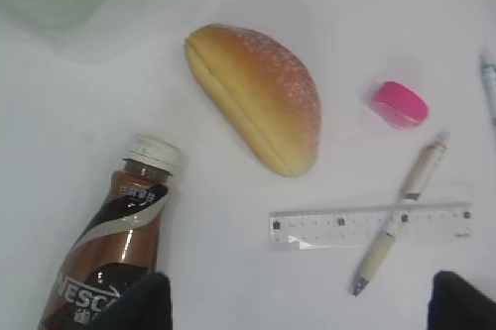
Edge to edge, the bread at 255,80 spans 2 in.
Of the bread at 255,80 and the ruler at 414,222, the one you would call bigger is the ruler.
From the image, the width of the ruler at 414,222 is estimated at 1 in.
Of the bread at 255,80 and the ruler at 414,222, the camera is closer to the bread.
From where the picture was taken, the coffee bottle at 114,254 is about 12 in away.
